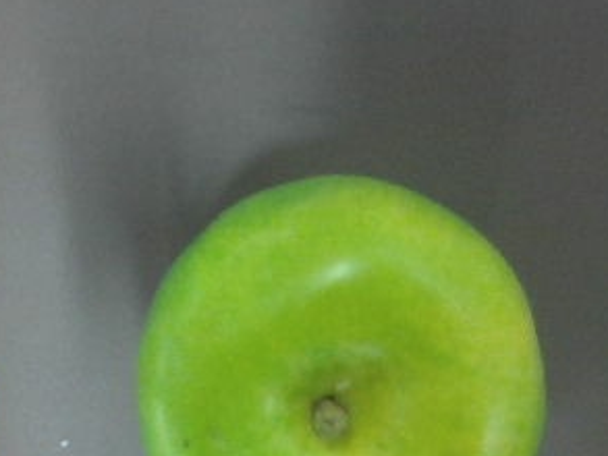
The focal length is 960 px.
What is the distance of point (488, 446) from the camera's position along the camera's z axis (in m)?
0.163

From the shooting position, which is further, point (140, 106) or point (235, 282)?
point (140, 106)

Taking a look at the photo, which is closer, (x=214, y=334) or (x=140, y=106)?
(x=214, y=334)

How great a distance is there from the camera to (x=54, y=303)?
232 millimetres

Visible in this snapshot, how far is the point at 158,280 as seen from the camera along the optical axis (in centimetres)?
23.0

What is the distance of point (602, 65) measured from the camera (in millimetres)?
223

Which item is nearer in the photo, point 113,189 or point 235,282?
point 235,282

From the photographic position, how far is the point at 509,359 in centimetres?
16.6

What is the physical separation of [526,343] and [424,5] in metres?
0.087

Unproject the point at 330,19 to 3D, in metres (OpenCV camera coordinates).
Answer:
(0.006, -0.047, 0.222)

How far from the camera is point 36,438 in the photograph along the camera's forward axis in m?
0.237

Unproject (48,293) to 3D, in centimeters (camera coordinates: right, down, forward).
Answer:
(-6.3, 1.6, 23.1)

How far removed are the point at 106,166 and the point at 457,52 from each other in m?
0.084

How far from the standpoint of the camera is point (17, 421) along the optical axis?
9.29 inches

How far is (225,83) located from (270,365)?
84mm

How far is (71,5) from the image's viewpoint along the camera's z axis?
0.222 m

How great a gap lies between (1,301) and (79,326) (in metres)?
0.021

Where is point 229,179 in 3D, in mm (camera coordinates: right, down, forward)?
(-18, -11, 227)

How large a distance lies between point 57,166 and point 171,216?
3.0cm

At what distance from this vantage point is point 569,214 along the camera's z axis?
227mm
